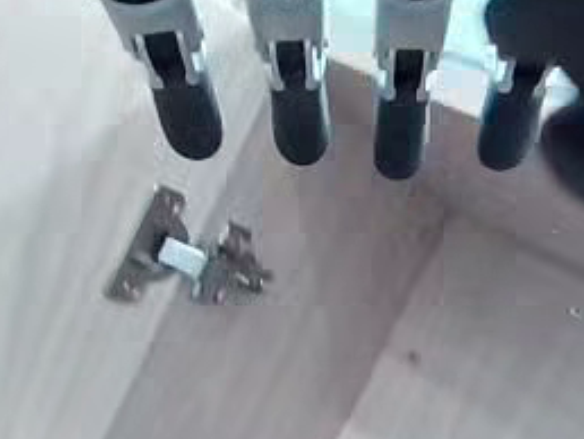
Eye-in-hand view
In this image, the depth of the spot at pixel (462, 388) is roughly 0.545 m.
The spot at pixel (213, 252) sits 0.377 m from the camera.
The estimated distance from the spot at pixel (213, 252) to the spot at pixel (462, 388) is 0.270 m.
